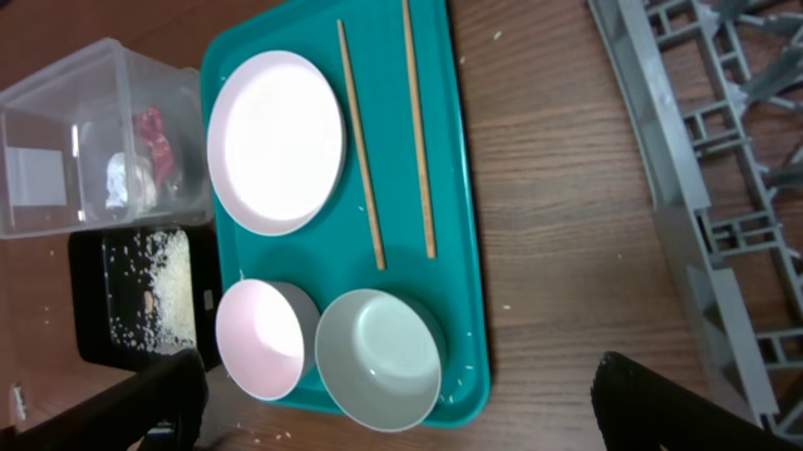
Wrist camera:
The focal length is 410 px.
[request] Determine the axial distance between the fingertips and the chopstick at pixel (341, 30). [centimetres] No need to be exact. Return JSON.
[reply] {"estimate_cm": 36}
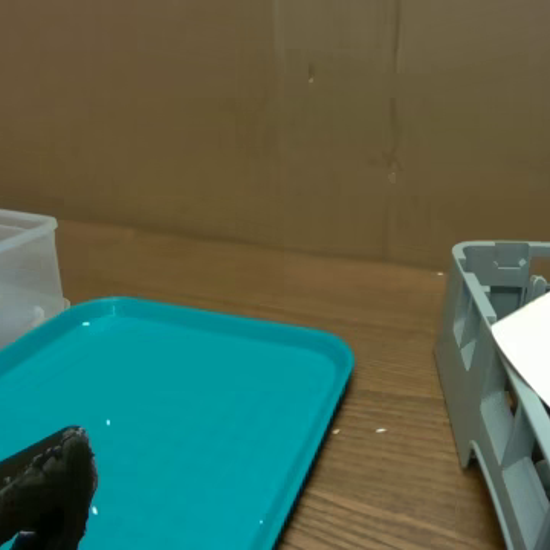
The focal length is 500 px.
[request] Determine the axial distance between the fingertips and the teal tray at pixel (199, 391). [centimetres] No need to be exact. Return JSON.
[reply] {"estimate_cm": 26}
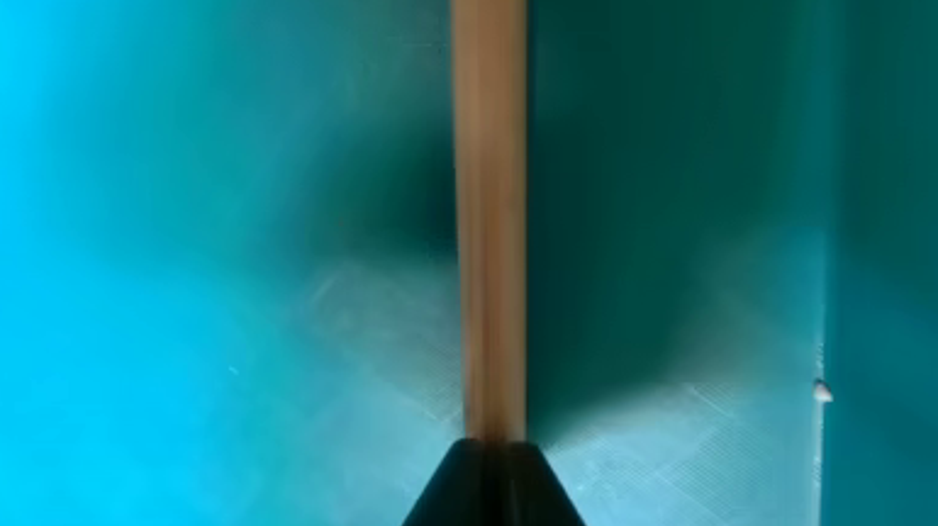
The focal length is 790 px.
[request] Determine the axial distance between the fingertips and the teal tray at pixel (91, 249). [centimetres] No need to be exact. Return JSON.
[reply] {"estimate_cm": 2}
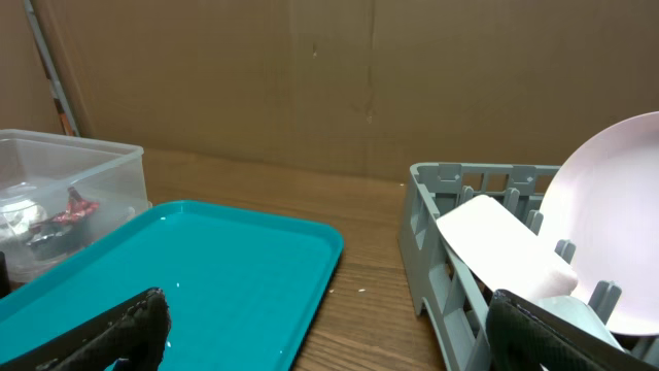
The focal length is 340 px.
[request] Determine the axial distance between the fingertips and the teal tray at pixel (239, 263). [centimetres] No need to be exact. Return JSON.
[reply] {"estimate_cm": 26}
